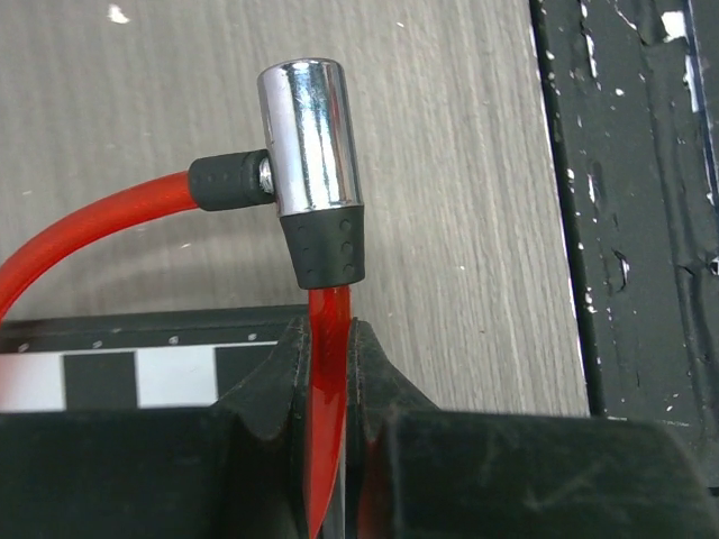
<question>Quick check: width of the cylinder at pixel (305,100)? Answer in cm.</question>
<answer>From the image, the width of the cylinder at pixel (305,100) is estimated at 2cm.</answer>
<question>How much length does the cylinder at pixel (305,100) have? Answer in cm.</question>
<answer>The physical length of the cylinder at pixel (305,100) comes to roughly 4cm.</answer>
<question>How far from the camera would you say the cylinder at pixel (305,100) is? Answer in cm.</question>
<answer>Measured from the camera, the cylinder at pixel (305,100) is 12cm away.</answer>
